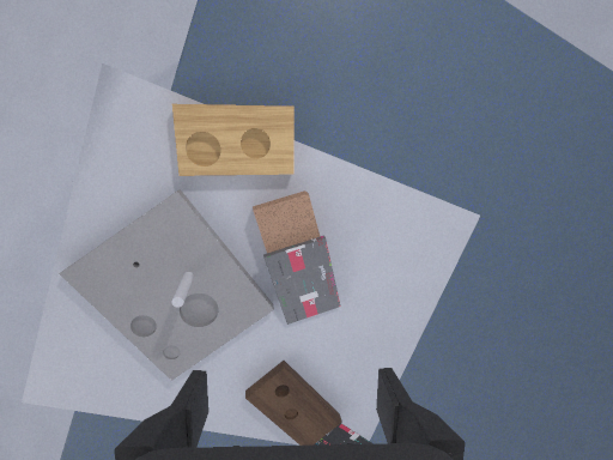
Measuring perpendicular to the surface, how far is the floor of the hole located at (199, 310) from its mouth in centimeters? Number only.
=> 0.7
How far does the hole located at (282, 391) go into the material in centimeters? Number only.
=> 0.8
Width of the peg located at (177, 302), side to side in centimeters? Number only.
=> 0.9
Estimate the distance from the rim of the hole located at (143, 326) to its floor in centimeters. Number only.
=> 0.6
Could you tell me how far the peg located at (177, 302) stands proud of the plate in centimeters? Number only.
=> 5.2
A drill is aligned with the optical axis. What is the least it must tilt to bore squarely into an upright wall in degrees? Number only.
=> 72
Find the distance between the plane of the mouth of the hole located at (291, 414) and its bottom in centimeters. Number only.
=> 0.4
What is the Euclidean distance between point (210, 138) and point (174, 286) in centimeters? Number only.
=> 14.2
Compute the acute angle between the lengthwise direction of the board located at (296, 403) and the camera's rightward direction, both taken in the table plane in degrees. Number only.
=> 52
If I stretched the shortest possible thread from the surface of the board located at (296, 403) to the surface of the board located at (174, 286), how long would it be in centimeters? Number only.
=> 6.3
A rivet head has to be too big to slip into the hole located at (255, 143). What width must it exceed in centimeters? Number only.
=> 2.6
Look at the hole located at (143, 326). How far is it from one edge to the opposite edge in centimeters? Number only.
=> 2.3
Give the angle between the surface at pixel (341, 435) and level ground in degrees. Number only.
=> 0
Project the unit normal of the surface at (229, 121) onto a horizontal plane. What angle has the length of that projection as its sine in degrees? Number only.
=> 0
